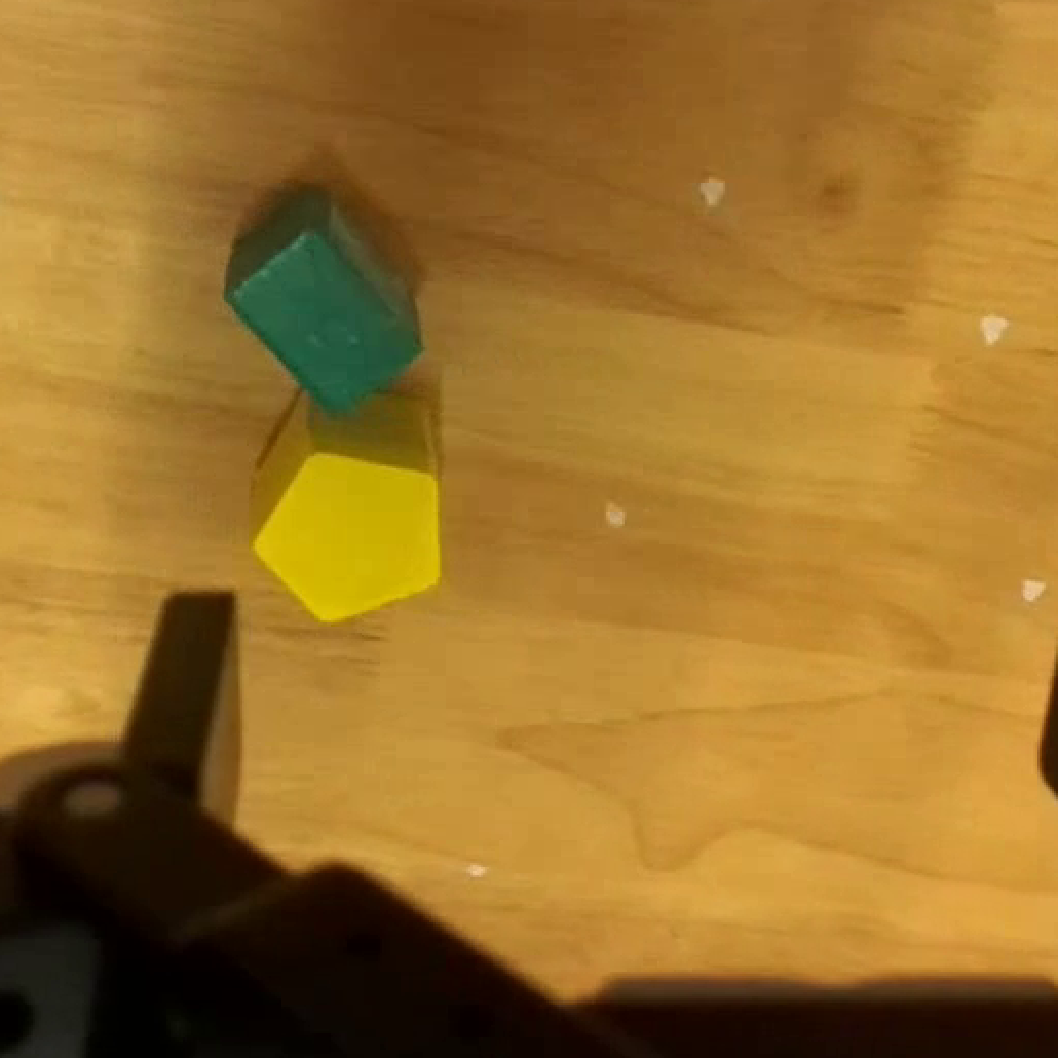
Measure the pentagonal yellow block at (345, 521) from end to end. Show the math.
Physical size ~ 4.0 cm
Opposite edges: (343, 419), (348, 618)
Size in pixels = sqrt((348 - 343)**2 + (618 - 419)**2) = 199 px
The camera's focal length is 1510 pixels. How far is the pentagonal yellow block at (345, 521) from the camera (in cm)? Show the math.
Depth = focal length * physical size / size in pixels = 1510 * 4.0 / 199 = 30.4 cm
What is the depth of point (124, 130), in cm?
30.7
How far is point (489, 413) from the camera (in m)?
0.336
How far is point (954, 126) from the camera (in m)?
0.312
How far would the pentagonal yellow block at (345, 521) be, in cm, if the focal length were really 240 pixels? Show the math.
Depth = focal length * physical size / size in pixels = 240 * 4.0 / 199 = 4.8 cm
